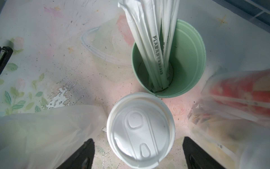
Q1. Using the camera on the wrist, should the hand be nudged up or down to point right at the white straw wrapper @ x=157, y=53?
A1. Direction: up.

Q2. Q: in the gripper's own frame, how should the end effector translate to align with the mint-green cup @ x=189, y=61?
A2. Roughly 96 mm to the right and 51 mm up.

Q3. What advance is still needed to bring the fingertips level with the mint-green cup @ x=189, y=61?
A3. I'd say 113 mm.

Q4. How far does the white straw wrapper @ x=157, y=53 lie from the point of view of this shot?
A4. Depth: 161 mm.

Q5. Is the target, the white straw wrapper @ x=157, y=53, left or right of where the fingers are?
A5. Right for the white straw wrapper @ x=157, y=53.

